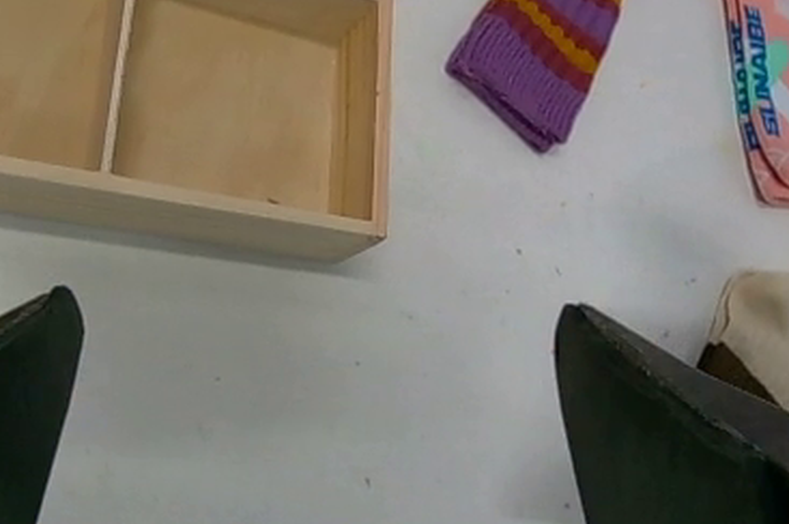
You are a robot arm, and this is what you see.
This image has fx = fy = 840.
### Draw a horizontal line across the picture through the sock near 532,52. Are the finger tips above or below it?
Below.

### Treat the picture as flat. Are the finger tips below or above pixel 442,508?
Above.

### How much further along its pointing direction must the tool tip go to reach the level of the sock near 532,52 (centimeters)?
27.8 cm.

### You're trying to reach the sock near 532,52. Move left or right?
Right.

